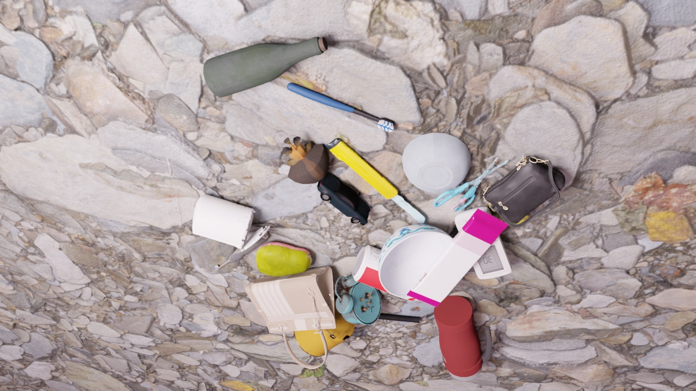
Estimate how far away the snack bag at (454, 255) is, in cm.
83.3
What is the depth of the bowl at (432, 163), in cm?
76.5
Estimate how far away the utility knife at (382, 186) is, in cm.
82.0
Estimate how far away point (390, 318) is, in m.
1.072
